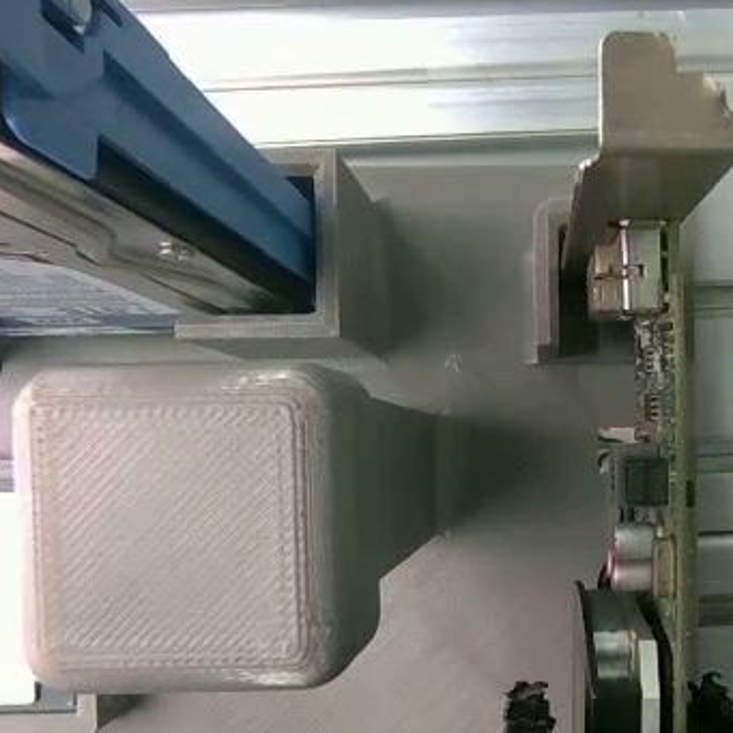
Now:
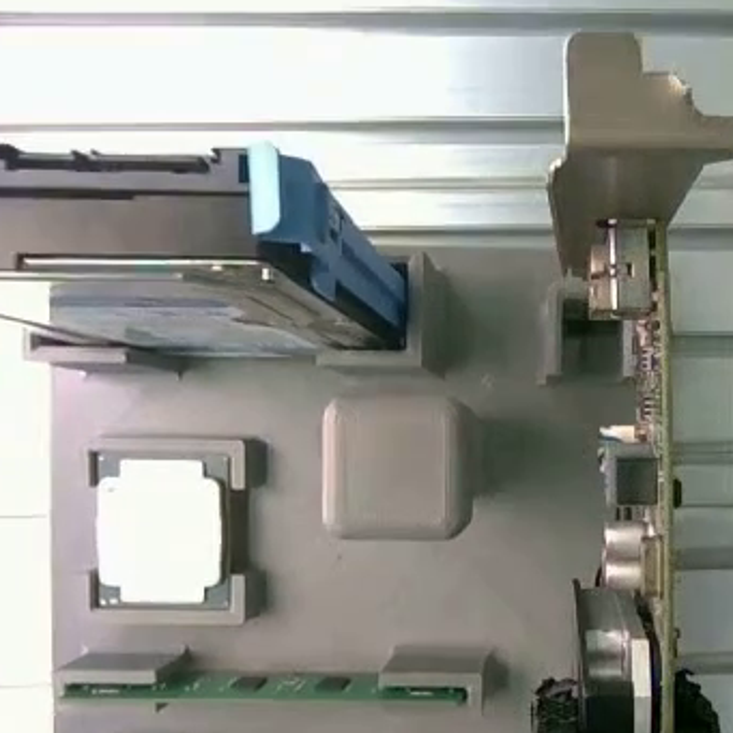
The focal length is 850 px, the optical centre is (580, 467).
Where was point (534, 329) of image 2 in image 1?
[519, 286]
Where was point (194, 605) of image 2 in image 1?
[22, 707]
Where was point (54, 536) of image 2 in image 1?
out of view
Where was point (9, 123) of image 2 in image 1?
out of view
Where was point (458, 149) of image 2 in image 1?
[397, 27]
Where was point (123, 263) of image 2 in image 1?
out of view
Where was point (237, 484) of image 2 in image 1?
hidden
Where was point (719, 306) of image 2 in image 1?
out of view
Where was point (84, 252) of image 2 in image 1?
out of view
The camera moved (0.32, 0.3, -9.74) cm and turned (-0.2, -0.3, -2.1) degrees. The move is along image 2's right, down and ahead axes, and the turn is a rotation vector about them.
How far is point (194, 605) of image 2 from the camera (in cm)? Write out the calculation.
Same point in image 1: (22, 707)
Lens distortion: too large to triangulate
Depth ≈ 29.6 cm
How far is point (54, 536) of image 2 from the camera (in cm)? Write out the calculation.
Same point in image 1: out of view, so can't triangulate
Depth ≈ 30.5 cm
